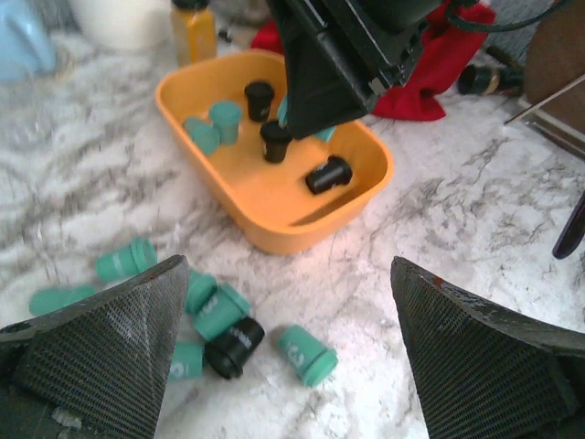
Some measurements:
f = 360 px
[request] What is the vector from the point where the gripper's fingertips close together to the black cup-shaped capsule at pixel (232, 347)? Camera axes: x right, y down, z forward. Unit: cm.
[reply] [-3.8, 7.6, 11.4]
